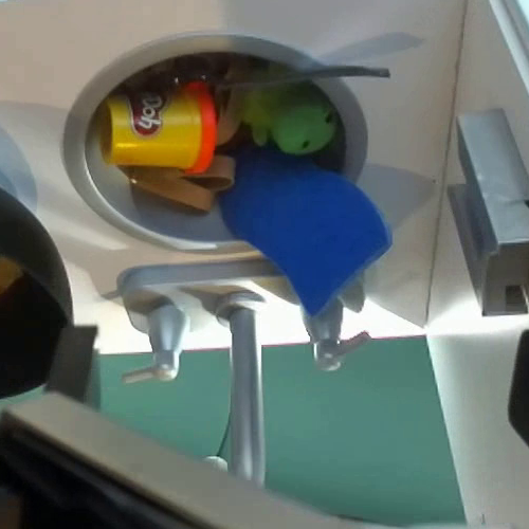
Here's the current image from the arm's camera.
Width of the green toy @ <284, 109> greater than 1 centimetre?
yes
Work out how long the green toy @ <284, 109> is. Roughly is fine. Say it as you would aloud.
five centimetres
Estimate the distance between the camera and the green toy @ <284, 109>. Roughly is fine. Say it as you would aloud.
forty-one centimetres
